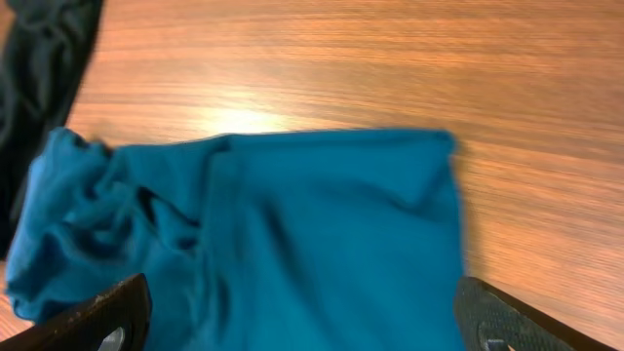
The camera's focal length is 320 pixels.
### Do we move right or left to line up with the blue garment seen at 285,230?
My answer: left.

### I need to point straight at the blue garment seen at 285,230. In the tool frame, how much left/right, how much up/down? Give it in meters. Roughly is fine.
It's 0.02 m to the left and 0.08 m down.

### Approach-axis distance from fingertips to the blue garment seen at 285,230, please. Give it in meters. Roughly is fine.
Around 0.14 m to go.

